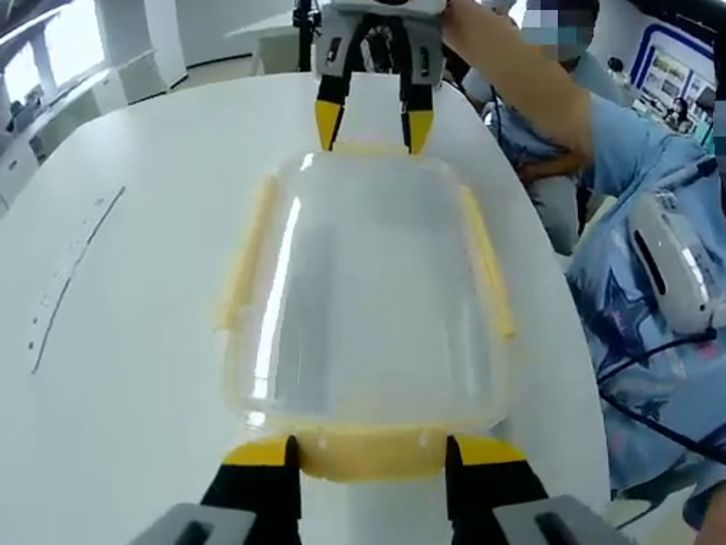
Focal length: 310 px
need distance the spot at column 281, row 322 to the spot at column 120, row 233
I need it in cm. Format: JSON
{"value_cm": 26.0}

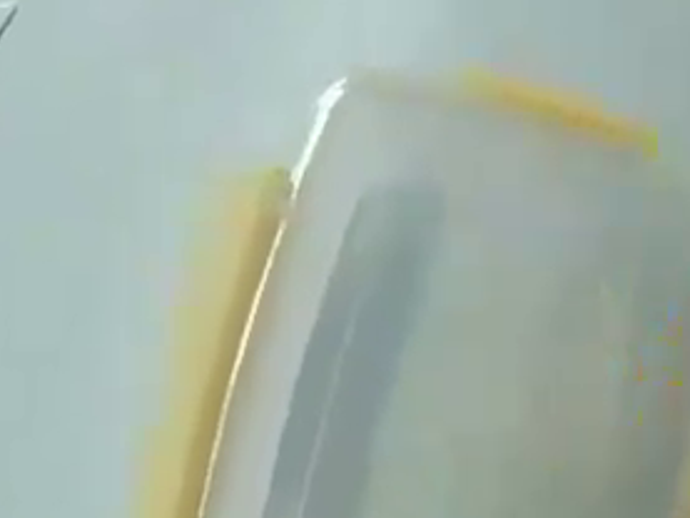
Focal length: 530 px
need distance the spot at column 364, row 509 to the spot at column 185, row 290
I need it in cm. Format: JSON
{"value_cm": 11.4}

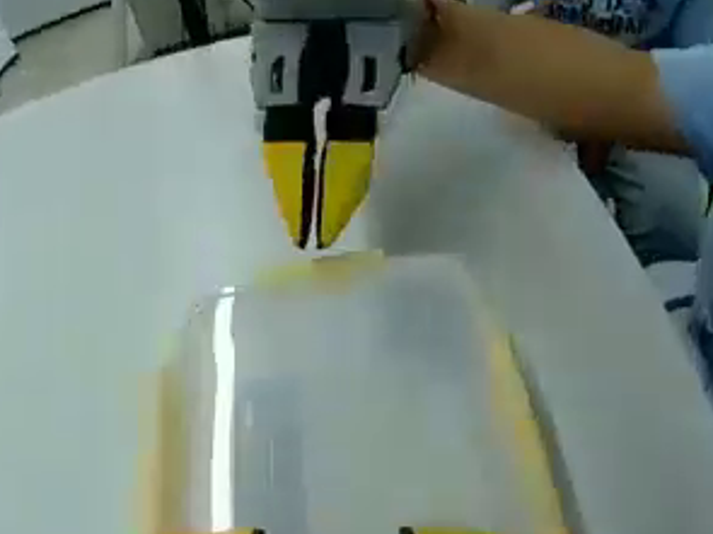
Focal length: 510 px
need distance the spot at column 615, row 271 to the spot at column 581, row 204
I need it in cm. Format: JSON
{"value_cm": 9.7}

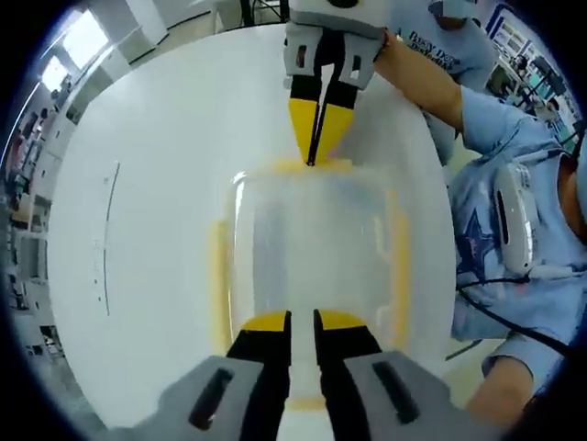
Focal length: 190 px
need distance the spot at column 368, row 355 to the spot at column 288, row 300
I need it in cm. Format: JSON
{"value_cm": 14.8}

